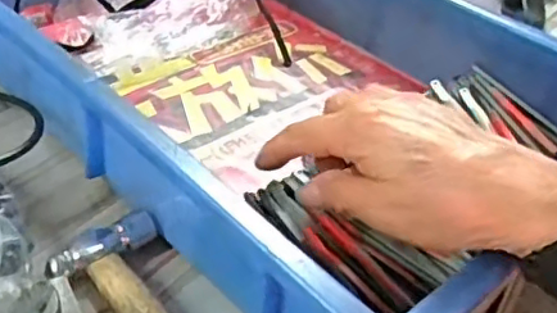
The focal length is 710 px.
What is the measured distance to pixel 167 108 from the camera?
496 millimetres

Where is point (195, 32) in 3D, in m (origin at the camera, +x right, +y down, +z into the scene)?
(-0.067, -0.100, 0.569)

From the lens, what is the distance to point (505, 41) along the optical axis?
0.50 meters

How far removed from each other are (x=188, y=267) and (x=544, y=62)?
0.27 meters

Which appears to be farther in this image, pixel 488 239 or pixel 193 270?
pixel 193 270

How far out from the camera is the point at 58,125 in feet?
1.44

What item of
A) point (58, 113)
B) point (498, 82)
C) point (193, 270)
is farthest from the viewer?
point (498, 82)

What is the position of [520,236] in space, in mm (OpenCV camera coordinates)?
(92, 30, 285)

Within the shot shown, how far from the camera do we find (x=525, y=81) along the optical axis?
50.0cm

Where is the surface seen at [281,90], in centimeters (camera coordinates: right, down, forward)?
(0.2, -5.0, 53.2)

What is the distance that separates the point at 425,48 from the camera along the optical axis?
550 millimetres

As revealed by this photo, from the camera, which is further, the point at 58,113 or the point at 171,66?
the point at 171,66

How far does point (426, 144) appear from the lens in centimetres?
30.1

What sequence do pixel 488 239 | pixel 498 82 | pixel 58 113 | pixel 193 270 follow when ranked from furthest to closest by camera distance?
pixel 498 82 > pixel 58 113 > pixel 193 270 > pixel 488 239

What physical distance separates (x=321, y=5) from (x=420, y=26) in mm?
98

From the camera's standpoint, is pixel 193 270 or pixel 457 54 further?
pixel 457 54

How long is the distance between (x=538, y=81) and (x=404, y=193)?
9.27 inches

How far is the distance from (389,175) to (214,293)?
123mm

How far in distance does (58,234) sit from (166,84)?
0.16 metres

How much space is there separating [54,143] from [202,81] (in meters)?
0.12

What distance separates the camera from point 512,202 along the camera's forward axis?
28.3cm

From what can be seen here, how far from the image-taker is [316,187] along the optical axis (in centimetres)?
35.2

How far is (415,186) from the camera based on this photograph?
300 millimetres
